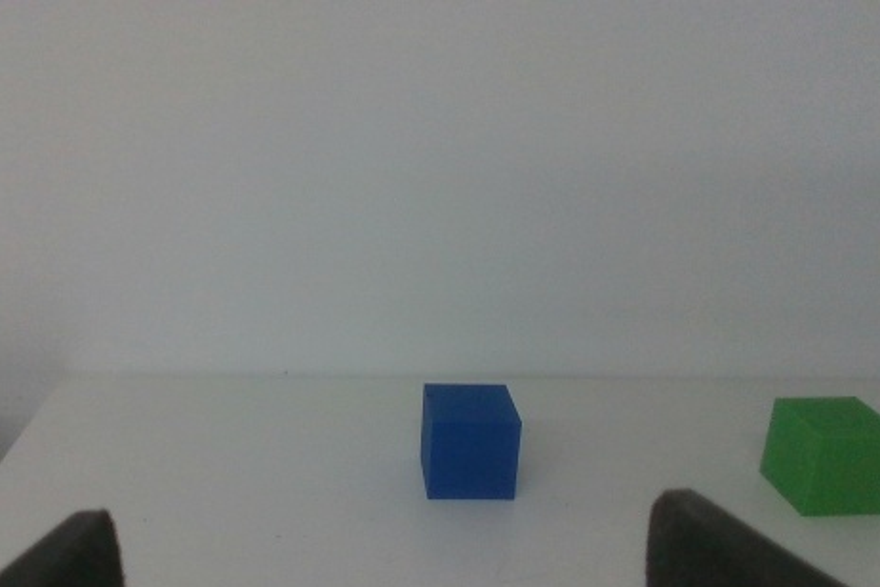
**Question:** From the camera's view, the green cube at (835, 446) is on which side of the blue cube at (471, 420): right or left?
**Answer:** Right.

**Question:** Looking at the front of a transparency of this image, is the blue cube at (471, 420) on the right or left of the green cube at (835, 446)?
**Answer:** Left.

